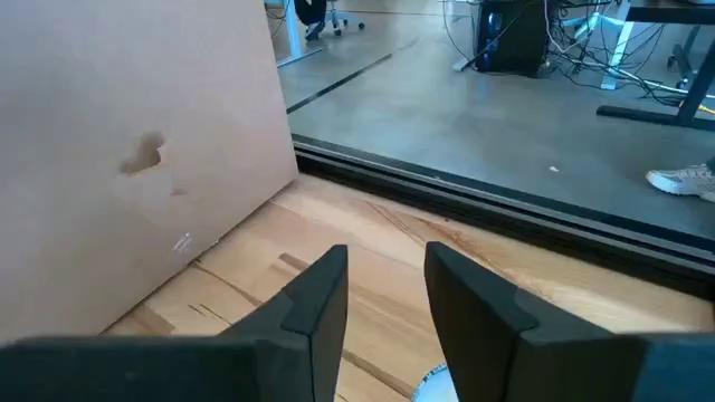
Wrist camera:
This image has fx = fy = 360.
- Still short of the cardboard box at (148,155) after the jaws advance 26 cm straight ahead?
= No
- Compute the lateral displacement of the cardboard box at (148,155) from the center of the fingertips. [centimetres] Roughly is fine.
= 14 to the left
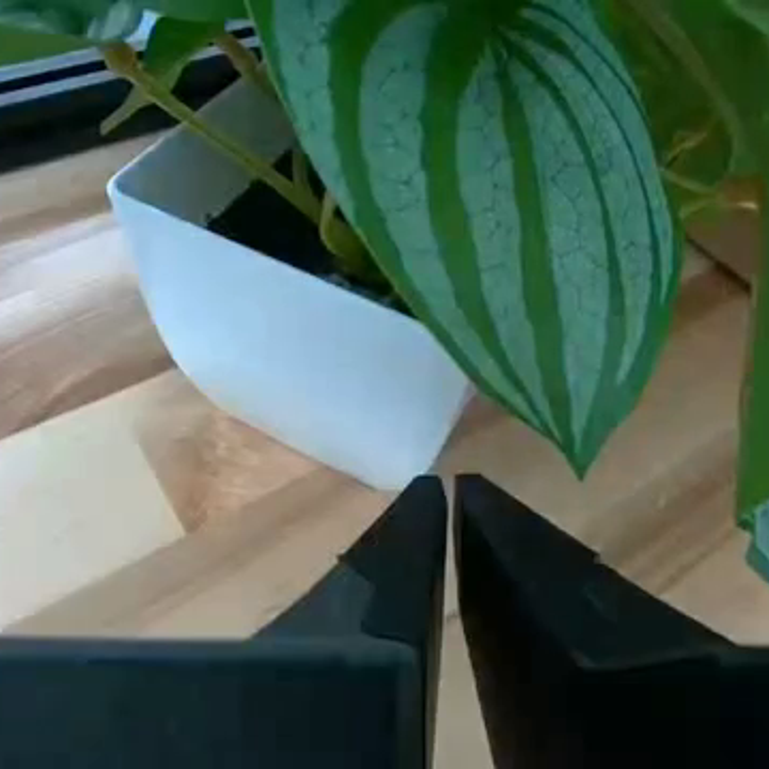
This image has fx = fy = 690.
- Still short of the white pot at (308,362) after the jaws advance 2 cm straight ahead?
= Yes
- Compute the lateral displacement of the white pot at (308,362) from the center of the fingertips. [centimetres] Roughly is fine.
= 3 to the left
